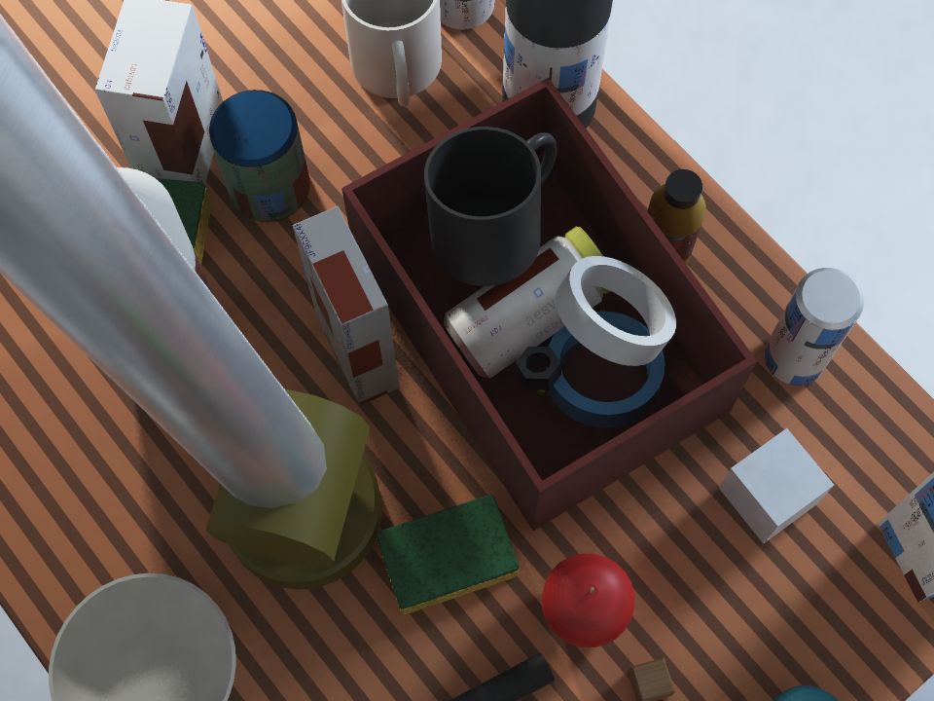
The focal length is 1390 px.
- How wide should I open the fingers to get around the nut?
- 3.6 cm
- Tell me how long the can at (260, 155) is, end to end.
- 12.3 cm
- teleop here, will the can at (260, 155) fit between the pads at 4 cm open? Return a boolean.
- false
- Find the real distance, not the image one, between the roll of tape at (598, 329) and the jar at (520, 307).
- 9.8 cm
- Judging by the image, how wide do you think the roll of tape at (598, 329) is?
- 9.2 cm
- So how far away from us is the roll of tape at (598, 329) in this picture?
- 105.7 cm
